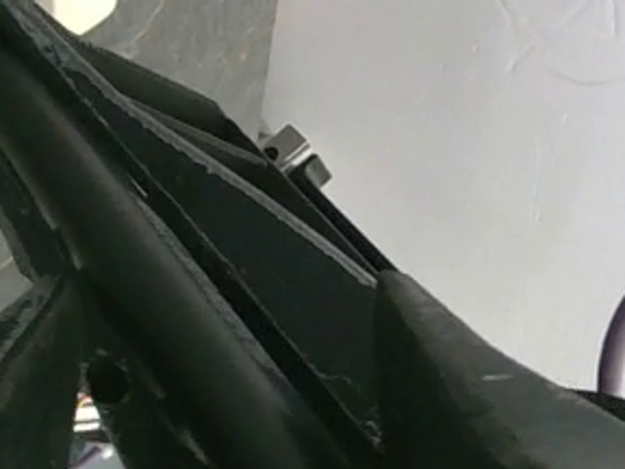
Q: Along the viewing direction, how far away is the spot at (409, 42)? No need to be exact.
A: 30 inches
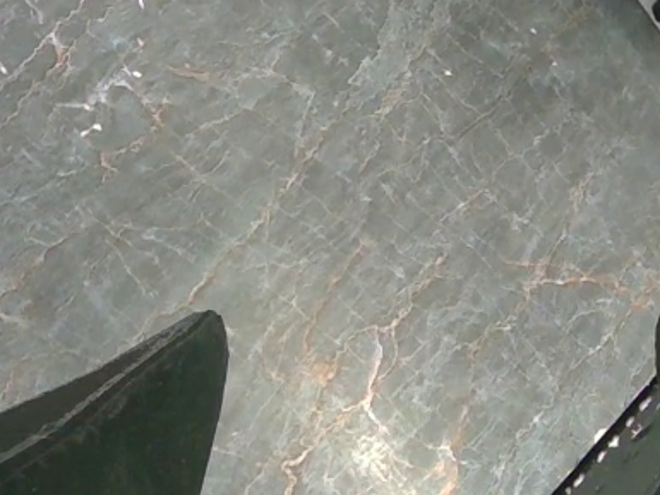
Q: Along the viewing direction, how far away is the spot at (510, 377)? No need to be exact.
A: 16 inches
